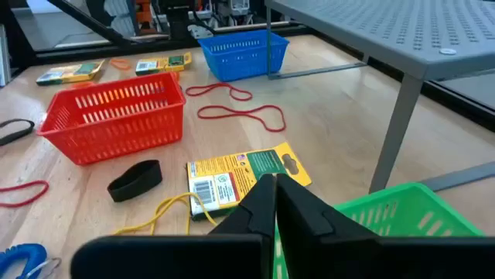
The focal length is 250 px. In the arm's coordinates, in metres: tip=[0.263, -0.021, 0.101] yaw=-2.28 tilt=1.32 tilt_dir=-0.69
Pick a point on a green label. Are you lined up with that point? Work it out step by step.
Green label: at (265, 162)
Going straight down, the gripper lands: below the picture
Error right in the picture ≈ 0.001 m
Error up in the picture ≈ 0.129 m
Picture right, in the arm's axes = (cos(yaw), sin(yaw)) = (cos(-2.28), sin(-2.28)) = (-0.651, -0.759)
Picture up, in the arm's axes = (-sin(yaw), cos(yaw)) = (0.759, -0.651)
Move = error right × picture right + error up × picture up = 0.001 × (-0.651, -0.759) + 0.129 × (0.759, -0.651) = (0.097, -0.085) m
Target = tip + move = (0.263, -0.021) + (0.097, -0.085) = (0.360, -0.106) m
Distance to move = √(0.097² + (-0.085)²) = 0.129 m
Lined up (within 0.02 m)? 0.129 ≥ 0.02, so no
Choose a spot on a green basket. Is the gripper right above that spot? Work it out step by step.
Green basket: at (401, 211)
Going straight down, the gripper lands: below the picture
Error right in the picture ≈ 0.095 m
Error up in the picture ≈ 0.040 m
Picture right, in the arm's axes = (cos(yaw), sin(yaw)) = (cos(-2.28), sin(-2.28)) = (-0.651, -0.759)
Picture up, in the arm's axes = (-sin(yaw), cos(yaw)) = (0.759, -0.651)
Move = error right × picture right + error up × picture up = 0.095 × (-0.651, -0.759) + 0.040 × (0.759, -0.651) = (-0.031, -0.098) m
Target = tip + move = (0.263, -0.021) + (-0.031, -0.098) = (0.232, -0.119) m
Distance to move = √((-0.031)² + (-0.098)²) = 0.103 m
Lined up (within 0.02 m)? 0.103 ≥ 0.02, so no
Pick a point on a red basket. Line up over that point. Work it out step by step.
Red basket: at (116, 118)
Going straight down, the gripper lands: below the picture
Error right in the picture ≈ -0.158 m
Error up in the picture ≈ 0.155 m
Picture right, in the arm's axes = (cos(yaw), sin(yaw)) = (cos(-2.28), sin(-2.28)) = (-0.651, -0.759)
Picture up, in the arm's axes = (-sin(yaw), cos(yaw)) = (0.759, -0.651)
Move = error right × picture right + error up × picture up = -0.158 × (-0.651, -0.759) + 0.155 × (0.759, -0.651) = (0.221, 0.019) m
Target = tip + move = (0.263, -0.021) + (0.221, 0.019) = (0.484, -0.002) m
Distance to move = √(0.221² + 0.019²) = 0.222 m
Lined up already (within 0.02 m)? 0.222 ≥ 0.02, so no
